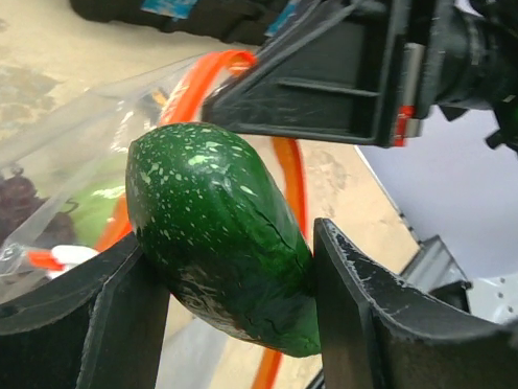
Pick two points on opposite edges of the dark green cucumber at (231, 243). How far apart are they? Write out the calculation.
Actual size: about 3.6 cm
Opposite edges: (163, 282), (290, 210)
Size in pixels = sqrt((290 - 163)^2 + (282 - 210)^2) = 146 px
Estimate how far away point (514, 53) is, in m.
0.265
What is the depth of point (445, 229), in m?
0.848
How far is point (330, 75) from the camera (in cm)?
21.0
